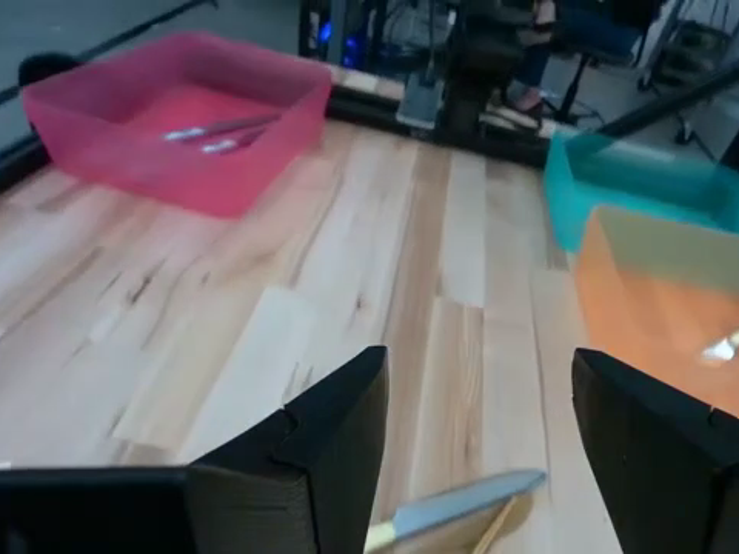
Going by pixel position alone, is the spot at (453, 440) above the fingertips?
no
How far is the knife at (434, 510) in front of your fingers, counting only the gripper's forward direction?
approximately 12.2cm
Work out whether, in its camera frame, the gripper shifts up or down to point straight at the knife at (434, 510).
down
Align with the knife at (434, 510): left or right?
left
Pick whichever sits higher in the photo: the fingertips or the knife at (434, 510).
the fingertips
